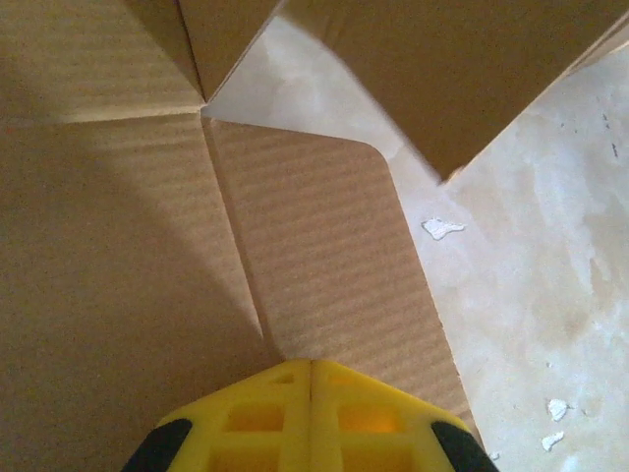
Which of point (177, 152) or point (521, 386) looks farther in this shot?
point (521, 386)

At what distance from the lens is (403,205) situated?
0.123 m

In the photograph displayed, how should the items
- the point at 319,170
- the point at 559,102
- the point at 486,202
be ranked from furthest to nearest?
the point at 559,102 > the point at 486,202 > the point at 319,170

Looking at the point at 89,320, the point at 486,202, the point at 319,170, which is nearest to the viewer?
the point at 89,320

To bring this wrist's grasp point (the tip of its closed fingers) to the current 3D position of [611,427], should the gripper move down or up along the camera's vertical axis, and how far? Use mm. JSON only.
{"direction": "down", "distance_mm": 31}

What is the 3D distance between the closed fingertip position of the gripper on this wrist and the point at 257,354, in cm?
1.4

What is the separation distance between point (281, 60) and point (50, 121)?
2.57 inches

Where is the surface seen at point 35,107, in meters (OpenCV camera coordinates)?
(-0.063, -0.031, 0.089)

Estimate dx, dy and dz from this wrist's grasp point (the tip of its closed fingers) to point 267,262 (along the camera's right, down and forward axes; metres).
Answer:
(-0.011, -0.028, 0.008)

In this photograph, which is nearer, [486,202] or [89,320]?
[89,320]

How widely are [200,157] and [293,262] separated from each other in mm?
37

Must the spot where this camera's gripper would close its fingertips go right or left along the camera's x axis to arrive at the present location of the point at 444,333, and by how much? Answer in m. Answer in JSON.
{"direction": "right", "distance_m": 0.041}

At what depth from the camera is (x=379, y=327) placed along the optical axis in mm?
109

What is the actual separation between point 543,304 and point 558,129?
7.7 centimetres

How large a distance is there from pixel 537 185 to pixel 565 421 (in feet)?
0.276

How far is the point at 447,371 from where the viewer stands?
0.373 feet

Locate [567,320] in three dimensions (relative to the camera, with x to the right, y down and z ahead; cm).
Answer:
(9.3, 2.9, 13.8)

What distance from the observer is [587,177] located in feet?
0.528

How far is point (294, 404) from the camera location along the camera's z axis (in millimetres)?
70

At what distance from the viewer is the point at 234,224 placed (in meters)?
0.100

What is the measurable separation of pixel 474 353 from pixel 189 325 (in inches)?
3.39

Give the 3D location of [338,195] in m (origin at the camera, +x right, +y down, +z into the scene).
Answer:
(0.009, -0.013, 0.114)

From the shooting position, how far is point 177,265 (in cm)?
9.3

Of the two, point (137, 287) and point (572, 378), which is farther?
point (572, 378)

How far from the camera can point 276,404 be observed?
7.1 cm

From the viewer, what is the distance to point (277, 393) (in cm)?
7.4
